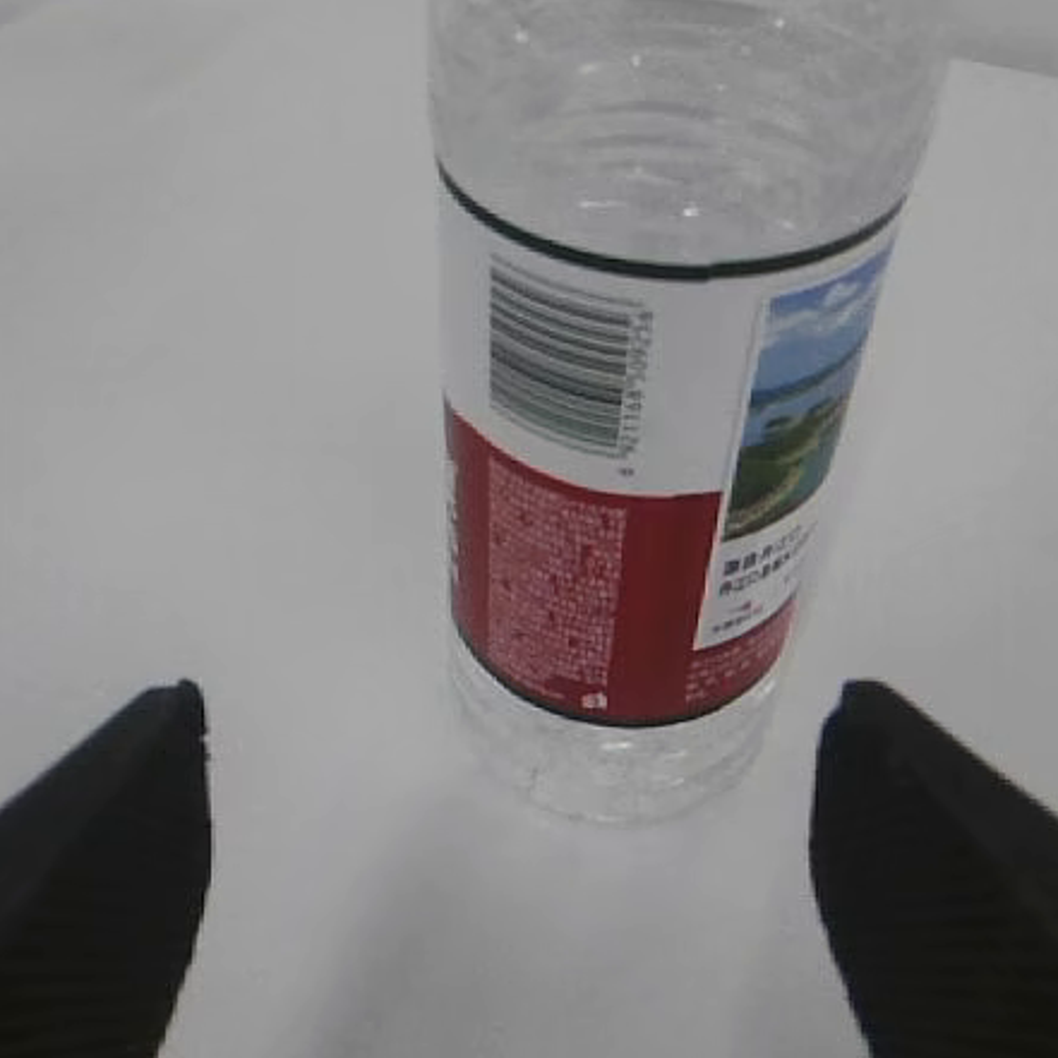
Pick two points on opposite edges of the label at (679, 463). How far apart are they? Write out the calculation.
Real span ≈ 5.9 cm
Edges: (446, 445), (824, 475)
Span in the image = √((824 − 446)² + (475 − 445)²) = 379 px
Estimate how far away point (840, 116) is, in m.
0.139
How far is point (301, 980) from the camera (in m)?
0.206
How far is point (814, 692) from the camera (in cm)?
25.4
